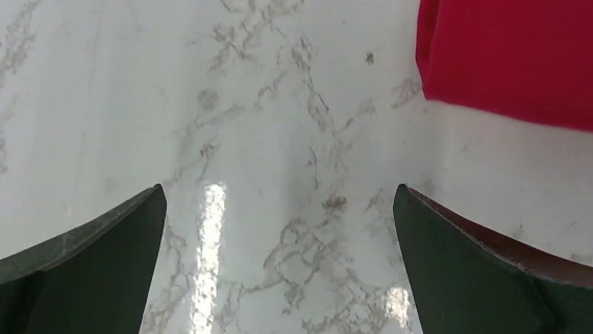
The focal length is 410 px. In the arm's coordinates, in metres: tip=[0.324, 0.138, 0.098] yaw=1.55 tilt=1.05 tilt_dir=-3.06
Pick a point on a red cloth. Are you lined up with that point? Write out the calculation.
Red cloth: pixel (518, 21)
Spot straight below the gripper: (305, 203)
Error right in the picture ~ 0.101 m
Error up in the picture ~ 0.076 m
Picture right, in the arm's axes = (cos(yaw), sin(yaw)) = (cos(1.55), sin(1.55)) = (0.021, 1.000)
Picture up, in the arm's axes = (-sin(yaw), cos(yaw)) = (-1.000, 0.021)
Move = error right * picture right + error up * picture up = 0.101 * (0.021, 1.000) + 0.076 * (-1.000, 0.021) = (-0.074, 0.103) m
New position = tip + move = (0.324, 0.138) + (-0.074, 0.103) = (0.250, 0.241) m
Length of the move = sqrt((-0.074)**2 + 0.103**2) = 0.127 m
Lined up (within 0.02 m)? 0.127 >= 0.02, so no
